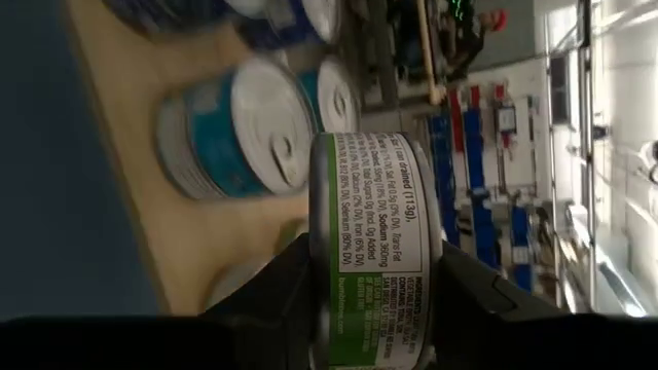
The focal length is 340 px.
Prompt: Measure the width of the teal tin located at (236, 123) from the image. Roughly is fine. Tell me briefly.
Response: Width-wise, the teal tin located at (236, 123) comes in at 7 centimeters.

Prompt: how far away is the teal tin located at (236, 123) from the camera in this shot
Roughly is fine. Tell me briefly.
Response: The z-distance from the camera to the teal tin located at (236, 123) is 17 centimeters.

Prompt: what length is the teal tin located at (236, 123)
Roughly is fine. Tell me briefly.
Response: The estimate for the length of the teal tin located at (236, 123) is 10 centimeters.

